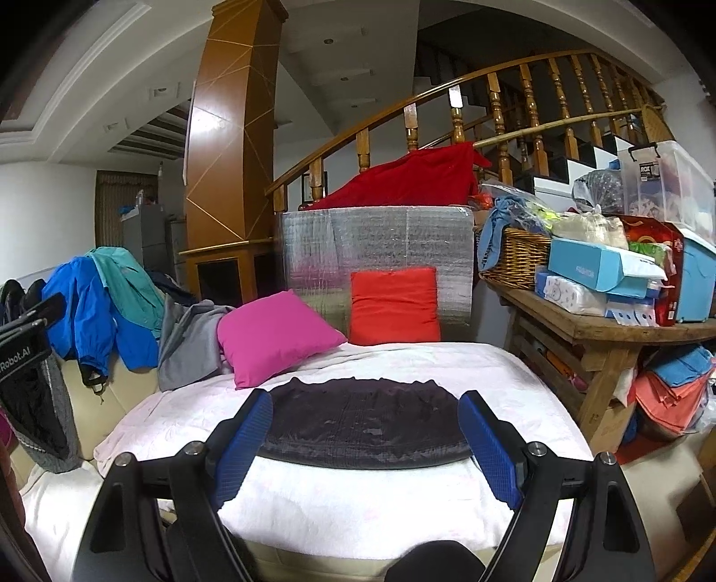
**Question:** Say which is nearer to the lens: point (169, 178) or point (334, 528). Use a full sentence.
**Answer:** Measured from the camera, the closer of point (169, 178) and point (334, 528) is point (334, 528).

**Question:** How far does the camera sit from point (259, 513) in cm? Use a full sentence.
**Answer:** The camera is separated from point (259, 513) by 37 cm.

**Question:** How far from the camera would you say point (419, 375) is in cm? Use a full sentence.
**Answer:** The distance from the camera to point (419, 375) is 84 cm.

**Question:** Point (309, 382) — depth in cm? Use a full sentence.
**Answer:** Along the camera's viewing axis, point (309, 382) is 83 cm out.

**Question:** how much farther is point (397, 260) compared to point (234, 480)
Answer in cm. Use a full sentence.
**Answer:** Measured from the camera, point (397, 260) sits behind point (234, 480) by 125 cm.

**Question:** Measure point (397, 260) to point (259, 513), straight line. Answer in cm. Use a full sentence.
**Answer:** The vector from point (397, 260) to point (259, 513) has a length of 119 cm.

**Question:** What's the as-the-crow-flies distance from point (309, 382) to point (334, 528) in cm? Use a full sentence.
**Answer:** The vector from point (309, 382) to point (334, 528) has a length of 51 cm.

